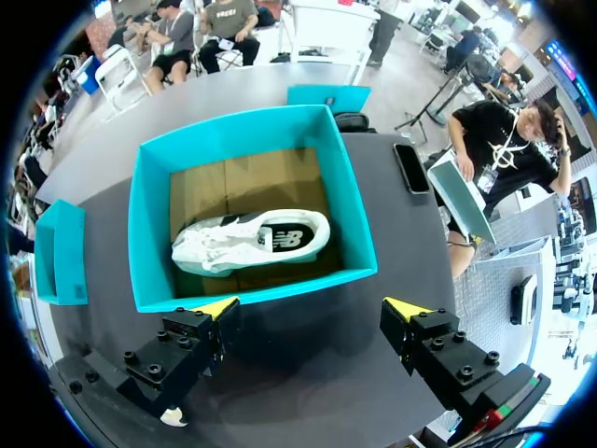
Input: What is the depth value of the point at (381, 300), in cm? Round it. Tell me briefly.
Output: The point at (381, 300) is at a depth of 39 cm.
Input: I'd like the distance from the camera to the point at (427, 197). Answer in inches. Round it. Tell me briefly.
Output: The point at (427, 197) has a depth from the camera of 18 in.
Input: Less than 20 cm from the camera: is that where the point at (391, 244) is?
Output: No
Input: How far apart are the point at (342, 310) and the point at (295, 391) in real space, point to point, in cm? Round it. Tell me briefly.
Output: The 3D distance between the point at (342, 310) and the point at (295, 391) comes to 22 cm.
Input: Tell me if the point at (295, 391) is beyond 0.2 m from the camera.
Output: Yes
